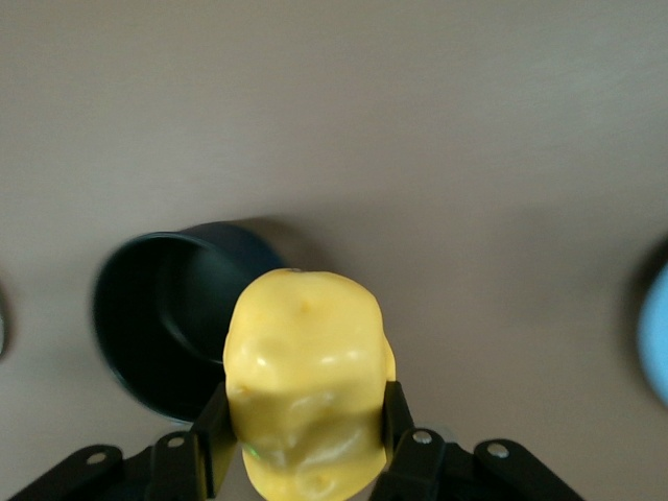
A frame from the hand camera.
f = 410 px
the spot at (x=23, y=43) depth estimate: 39.9 cm
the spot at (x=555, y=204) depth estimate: 32.4 cm
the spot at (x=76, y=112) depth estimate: 40.4 cm
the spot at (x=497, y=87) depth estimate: 31.4 cm
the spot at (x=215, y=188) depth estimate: 39.0 cm
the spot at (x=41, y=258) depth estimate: 45.9 cm
